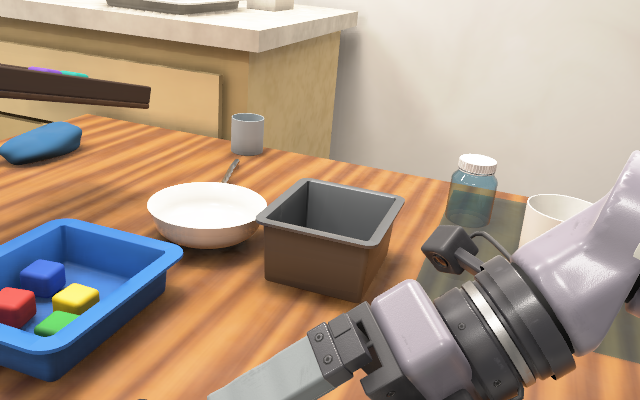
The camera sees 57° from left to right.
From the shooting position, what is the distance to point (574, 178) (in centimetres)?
188.6

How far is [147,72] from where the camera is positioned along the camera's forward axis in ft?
4.511

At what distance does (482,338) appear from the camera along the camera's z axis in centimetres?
29.4

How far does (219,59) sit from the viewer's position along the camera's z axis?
52.35 inches

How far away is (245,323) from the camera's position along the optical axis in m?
0.687

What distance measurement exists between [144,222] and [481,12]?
1327mm

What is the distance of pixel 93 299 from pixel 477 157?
0.638 metres

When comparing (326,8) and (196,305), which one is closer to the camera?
(196,305)

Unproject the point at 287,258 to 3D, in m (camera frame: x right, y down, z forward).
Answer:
(-0.041, 0.074, 0.753)

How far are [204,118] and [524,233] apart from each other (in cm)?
78.6

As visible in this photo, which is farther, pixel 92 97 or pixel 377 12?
pixel 377 12

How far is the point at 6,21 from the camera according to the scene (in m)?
1.489

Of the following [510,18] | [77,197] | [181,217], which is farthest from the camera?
[510,18]

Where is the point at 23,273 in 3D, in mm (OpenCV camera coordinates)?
(-341, 85, 684)

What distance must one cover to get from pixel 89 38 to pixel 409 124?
3.413 ft

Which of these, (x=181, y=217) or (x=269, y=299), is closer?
(x=269, y=299)

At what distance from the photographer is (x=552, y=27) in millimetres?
1763

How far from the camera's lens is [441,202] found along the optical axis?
1089mm

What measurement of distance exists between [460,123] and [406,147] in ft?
0.653

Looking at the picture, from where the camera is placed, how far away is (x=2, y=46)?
1489 millimetres

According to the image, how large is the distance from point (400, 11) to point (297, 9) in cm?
34.5

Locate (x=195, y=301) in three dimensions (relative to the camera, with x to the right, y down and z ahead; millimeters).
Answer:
(-151, 123, 721)

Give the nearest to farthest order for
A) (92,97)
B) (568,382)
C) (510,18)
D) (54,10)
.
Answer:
1. (568,382)
2. (92,97)
3. (54,10)
4. (510,18)
